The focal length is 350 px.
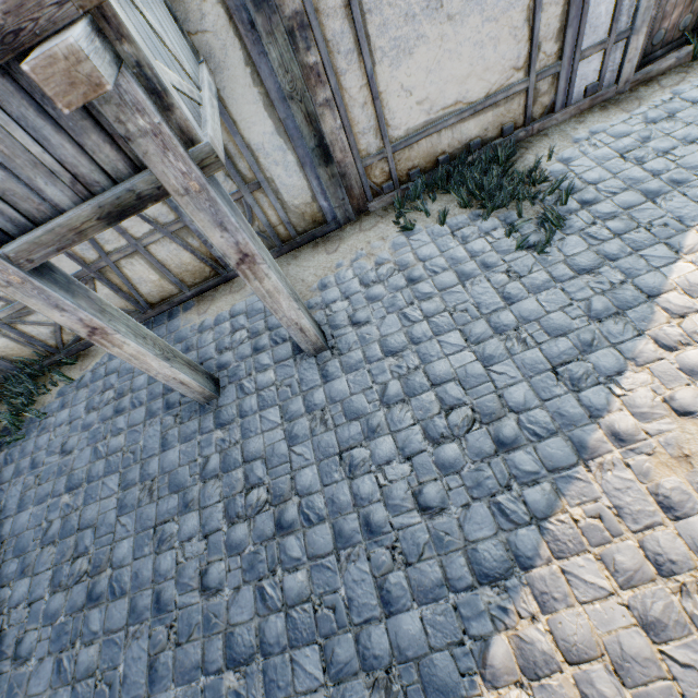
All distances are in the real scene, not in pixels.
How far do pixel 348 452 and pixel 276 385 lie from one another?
1.15 metres

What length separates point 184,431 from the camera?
392 centimetres

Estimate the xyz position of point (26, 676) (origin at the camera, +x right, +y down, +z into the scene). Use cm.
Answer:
(-286, 291, 309)

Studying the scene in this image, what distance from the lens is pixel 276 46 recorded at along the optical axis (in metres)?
3.18

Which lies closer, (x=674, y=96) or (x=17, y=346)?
(x=674, y=96)

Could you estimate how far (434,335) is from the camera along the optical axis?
352 centimetres

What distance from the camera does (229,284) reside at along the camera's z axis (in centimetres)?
502

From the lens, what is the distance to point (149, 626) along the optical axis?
9.75 feet

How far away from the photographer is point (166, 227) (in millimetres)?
4203

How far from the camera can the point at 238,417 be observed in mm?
3781

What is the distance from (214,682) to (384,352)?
2.99 meters

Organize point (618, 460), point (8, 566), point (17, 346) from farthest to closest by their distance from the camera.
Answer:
point (17, 346) > point (8, 566) > point (618, 460)

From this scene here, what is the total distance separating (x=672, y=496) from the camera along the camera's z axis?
2.32 meters

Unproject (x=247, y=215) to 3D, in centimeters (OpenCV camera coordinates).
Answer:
(-128, -168, 438)

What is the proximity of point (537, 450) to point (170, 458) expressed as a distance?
3.59 m

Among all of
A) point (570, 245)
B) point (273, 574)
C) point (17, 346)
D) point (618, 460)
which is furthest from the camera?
point (17, 346)

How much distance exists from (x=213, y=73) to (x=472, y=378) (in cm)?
361

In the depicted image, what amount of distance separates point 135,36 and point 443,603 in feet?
12.3

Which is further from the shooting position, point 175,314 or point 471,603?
point 175,314

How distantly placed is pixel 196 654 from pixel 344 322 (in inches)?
126

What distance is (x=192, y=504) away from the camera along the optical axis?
343cm

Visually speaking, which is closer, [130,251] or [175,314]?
[130,251]

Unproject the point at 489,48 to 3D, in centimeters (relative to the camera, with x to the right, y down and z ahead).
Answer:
(148, -317, 369)
